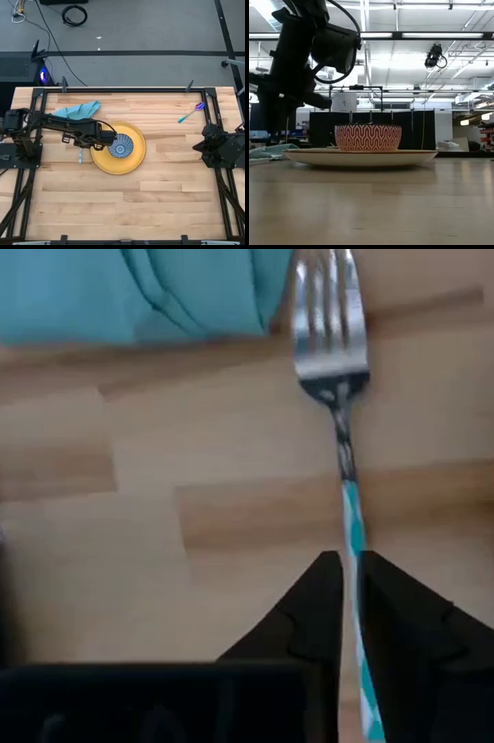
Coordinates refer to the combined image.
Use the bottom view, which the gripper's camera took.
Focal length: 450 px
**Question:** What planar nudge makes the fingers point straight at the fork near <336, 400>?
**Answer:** 0.1 cm to the left, then 3.4 cm up

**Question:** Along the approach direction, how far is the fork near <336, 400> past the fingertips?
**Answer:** 6.5 cm

